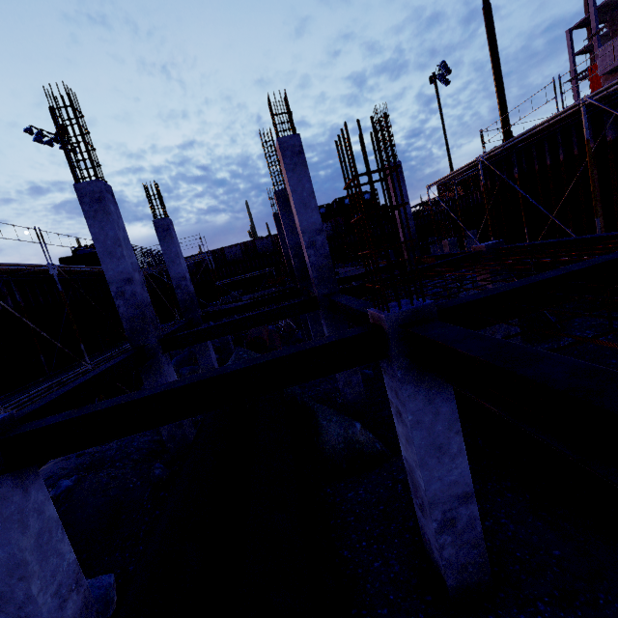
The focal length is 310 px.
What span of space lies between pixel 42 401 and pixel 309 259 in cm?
601

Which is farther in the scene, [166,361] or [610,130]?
[610,130]

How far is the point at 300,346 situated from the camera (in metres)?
3.67

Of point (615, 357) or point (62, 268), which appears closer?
point (615, 357)

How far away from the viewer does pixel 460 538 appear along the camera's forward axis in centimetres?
387

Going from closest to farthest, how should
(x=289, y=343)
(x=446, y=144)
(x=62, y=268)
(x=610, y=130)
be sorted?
1. (x=610, y=130)
2. (x=62, y=268)
3. (x=289, y=343)
4. (x=446, y=144)

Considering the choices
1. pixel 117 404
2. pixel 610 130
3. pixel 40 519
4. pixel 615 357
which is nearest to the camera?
pixel 117 404

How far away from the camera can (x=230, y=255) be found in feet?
128

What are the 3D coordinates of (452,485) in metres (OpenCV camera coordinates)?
(1.75, 2.15, 3.77)

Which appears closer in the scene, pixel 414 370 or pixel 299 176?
pixel 414 370

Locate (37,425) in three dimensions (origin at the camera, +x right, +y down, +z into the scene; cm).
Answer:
(-292, 125, 331)

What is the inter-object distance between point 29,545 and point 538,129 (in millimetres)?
14054

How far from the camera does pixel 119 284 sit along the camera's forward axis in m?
7.71

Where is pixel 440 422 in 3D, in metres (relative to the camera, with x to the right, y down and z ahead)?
(1.56, 1.34, 3.66)

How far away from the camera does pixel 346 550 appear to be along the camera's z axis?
5262 mm

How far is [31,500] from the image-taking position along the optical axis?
11.6 feet

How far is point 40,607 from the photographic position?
3303 mm

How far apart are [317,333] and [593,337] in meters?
11.5

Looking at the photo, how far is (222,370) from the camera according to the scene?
11.6ft

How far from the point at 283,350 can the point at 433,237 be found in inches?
1605

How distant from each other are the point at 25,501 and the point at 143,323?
4.89 metres

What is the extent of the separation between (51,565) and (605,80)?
20.0 m

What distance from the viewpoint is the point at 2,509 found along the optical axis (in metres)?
3.20
